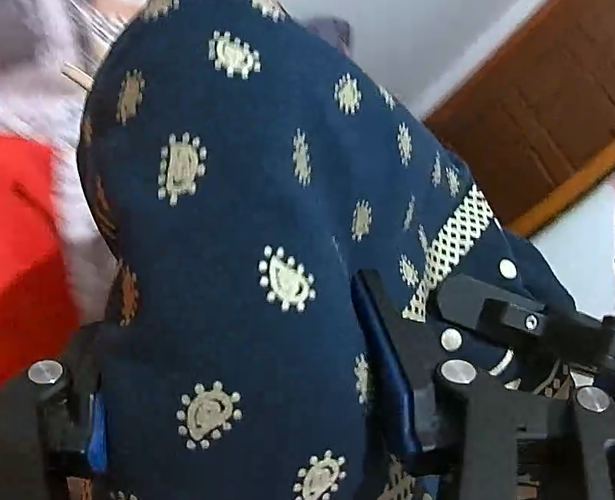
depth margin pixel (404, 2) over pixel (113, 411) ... 63.0 inches
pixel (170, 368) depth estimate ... 2.8 inches
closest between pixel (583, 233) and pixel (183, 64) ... Pixel (183, 64)
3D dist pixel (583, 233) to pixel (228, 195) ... 54.6 inches
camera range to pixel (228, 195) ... 3.0 inches
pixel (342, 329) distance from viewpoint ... 3.1 inches
